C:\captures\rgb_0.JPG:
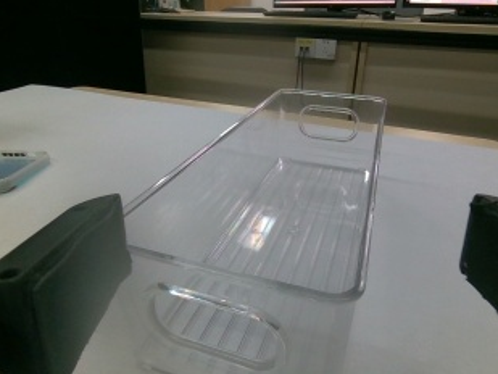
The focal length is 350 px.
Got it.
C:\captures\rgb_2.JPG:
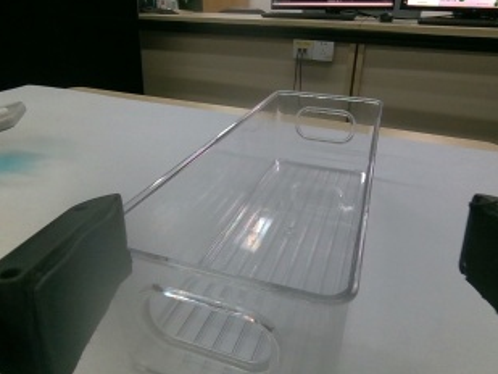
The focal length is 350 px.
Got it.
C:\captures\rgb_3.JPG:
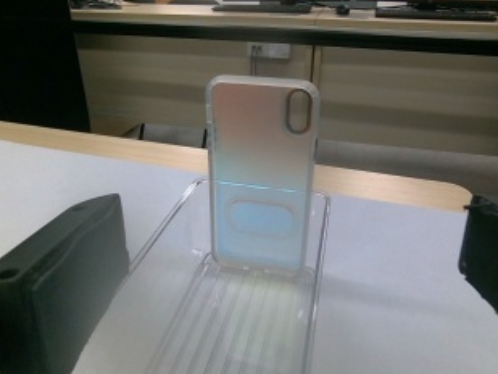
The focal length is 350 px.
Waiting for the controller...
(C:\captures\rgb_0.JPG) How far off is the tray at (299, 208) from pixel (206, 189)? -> About 3.7 inches
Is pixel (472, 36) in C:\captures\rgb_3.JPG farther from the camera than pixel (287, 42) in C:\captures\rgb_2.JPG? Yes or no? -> No
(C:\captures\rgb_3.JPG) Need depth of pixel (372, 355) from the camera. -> About 8.6 inches
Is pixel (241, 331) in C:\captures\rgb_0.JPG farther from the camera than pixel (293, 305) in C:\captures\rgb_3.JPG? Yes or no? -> No
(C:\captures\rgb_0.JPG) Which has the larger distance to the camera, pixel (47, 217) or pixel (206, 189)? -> Pixel (47, 217)
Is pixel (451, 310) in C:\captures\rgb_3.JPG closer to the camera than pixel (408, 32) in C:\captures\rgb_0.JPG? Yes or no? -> Yes
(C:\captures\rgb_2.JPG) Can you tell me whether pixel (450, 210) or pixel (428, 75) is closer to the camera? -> Pixel (450, 210)
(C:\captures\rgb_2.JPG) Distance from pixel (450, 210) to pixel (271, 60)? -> About 53.4 inches
